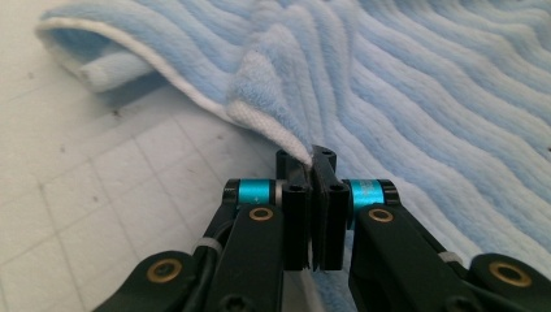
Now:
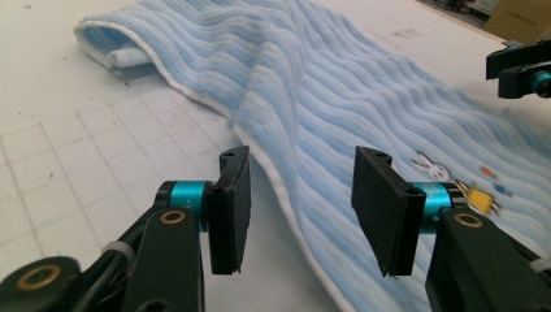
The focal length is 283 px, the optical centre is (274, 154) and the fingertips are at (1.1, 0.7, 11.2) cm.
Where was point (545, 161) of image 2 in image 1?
out of view
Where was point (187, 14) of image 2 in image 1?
out of view
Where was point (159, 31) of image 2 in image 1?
[161, 17]
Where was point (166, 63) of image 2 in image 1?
[182, 68]
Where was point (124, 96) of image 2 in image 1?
[111, 141]
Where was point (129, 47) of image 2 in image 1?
[112, 54]
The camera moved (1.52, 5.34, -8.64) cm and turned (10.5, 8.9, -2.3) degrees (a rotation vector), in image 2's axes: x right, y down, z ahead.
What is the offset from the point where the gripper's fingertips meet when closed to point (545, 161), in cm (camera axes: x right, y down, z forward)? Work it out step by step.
Same point in image 1: out of view, so can't triangulate
Depth ≈ 23.0 cm
Right of the camera ≈ 22.3 cm
Down from the camera ≈ 0.6 cm
From the fingertips = (right, down, depth) - fingertips = (22.3, 0.6, 23.0) - (1.1, 0.7, 11.2) = (21.2, -0.1, 11.8) cm
Between the fingers? no
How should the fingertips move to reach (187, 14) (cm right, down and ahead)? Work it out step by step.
Same point in image 1: out of view, so can't triangulate
Depth ≈ 26.1 cm
Right of the camera = (x - centre x) * depth / focal length = (187 - 274) * 26.1 / 283 = -8.0 cm
Down from the camera = (y - centre y) * depth / focal length = (14 - 154) * 26.1 / 283 = -12.9 cm
From the fingertips = (right, down, depth) - fingertips = (-8.0, -12.9, 26.1) - (1.1, 0.7, 11.2) = (-9.1, -13.6, 14.9) cm
Between the fingers? no
